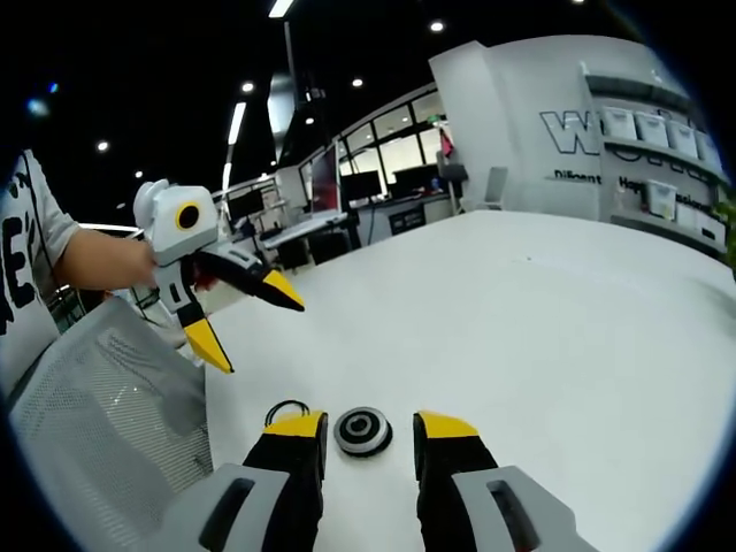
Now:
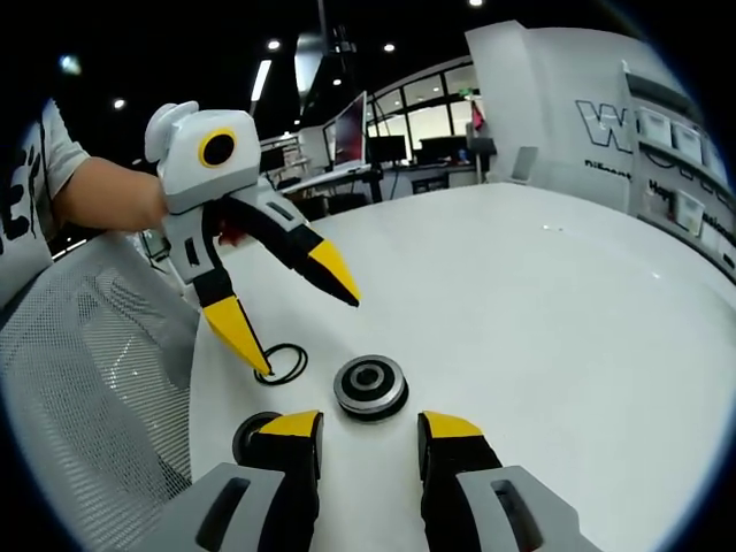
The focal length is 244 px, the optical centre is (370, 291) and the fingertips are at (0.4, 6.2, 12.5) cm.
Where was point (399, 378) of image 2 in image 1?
[384, 423]
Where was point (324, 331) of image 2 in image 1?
[319, 381]
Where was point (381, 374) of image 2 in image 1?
[369, 422]
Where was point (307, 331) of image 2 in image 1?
[304, 384]
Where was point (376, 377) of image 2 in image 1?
[366, 425]
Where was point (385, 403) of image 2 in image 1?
[374, 443]
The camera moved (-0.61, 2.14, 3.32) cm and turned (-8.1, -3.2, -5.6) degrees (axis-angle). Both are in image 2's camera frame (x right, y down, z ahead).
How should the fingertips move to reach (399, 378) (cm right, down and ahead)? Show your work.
In image 1: (384, 423)
Lens distortion: too large to triangulate
Depth: about 13.1 cm
Right of the camera: about 1.6 cm
Down from the camera: about 4.9 cm
From the fingertips = (right, down, depth) - fingertips = (1.6, 4.9, 13.1) - (0.4, 6.2, 12.5) = (1.2, -1.3, 0.6) cm
Between the fingers? maybe
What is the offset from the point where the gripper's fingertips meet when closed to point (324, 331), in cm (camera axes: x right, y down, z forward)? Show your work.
In image 1: (319, 381)
Lens distortion: too large to triangulate
Depth: about 20.7 cm
Right of the camera = (x - centre x) * depth / focal length = (324 - 370) * 20.7 / 244 = -3.9 cm
Down from the camera = (y - centre y) * depth / focal length = (331 - 291) * 20.7 / 244 = 3.4 cm
From the fingertips = (right, down, depth) - fingertips = (-3.9, 3.4, 20.7) - (0.4, 6.2, 12.5) = (-4.3, -2.8, 8.2) cm
Between the fingers? no
